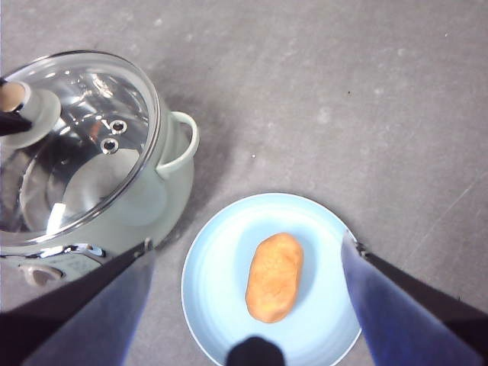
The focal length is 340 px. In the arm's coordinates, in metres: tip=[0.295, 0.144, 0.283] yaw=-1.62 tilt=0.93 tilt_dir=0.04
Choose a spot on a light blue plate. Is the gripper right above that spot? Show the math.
Light blue plate: pixel (317, 333)
Where the gripper would land: (278, 340)
Error right in the picture: about 0.041 m
Error up in the picture: about 0.006 m
Picture right, in the arm's axes = (cos(yaw), sin(yaw)) = (cos(-1.62), sin(-1.62)) = (-0.049, -0.999)
Picture up, in the arm's axes = (-sin(yaw), cos(yaw)) = (0.999, -0.049)
Move = error right * picture right + error up * picture up = 0.041 * (-0.049, -0.999) + 0.006 * (0.999, -0.049) = (0.004, -0.041) m
Goal = tip + move = (0.295, 0.144) + (0.004, -0.041) = (0.299, 0.103) m
Distance to move = sqrt(0.004^2 + (-0.041)^2) = 0.041 m
Lined up (within 0.02 m)? 0.041 >= 0.02, so no
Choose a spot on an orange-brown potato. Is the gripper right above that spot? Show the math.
Orange-brown potato: pixel (275, 271)
Where the gripper would land: (278, 340)
Error right in the picture: about 0.001 m
Error up in the picture: about 0.054 m
Picture right, in the arm's axes = (cos(yaw), sin(yaw)) = (cos(-1.62), sin(-1.62)) = (-0.049, -0.999)
Picture up, in the arm's axes = (-sin(yaw), cos(yaw)) = (0.999, -0.049)
Move = error right * picture right + error up * picture up = 0.001 * (-0.049, -0.999) + 0.054 * (0.999, -0.049) = (0.054, -0.004) m
Goal = tip + move = (0.295, 0.144) + (0.054, -0.004) = (0.349, 0.140) m
Distance to move = sqrt(0.054^2 + (-0.004)^2) = 0.054 m
Lined up (within 0.02 m)? 0.054 >= 0.02, so no
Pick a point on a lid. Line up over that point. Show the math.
Lid: pixel (72, 168)
Where the gripper would land: (278, 340)
Error right in the picture: about -0.272 m
Error up in the picture: about 0.214 m
Picture right, in the arm's axes = (cos(yaw), sin(yaw)) = (cos(-1.62), sin(-1.62)) = (-0.049, -0.999)
Picture up, in the arm's axes = (-sin(yaw), cos(yaw)) = (0.999, -0.049)
Move = error right * picture right + error up * picture up = -0.272 * (-0.049, -0.999) + 0.214 * (0.999, -0.049) = (0.227, 0.261) m
Goal = tip + move = (0.295, 0.144) + (0.227, 0.261) = (0.522, 0.405) m
Distance to move = sqrt(0.227^2 + 0.261^2) = 0.346 m
Lined up already (within 0.02 m)? 0.346 >= 0.02, so no
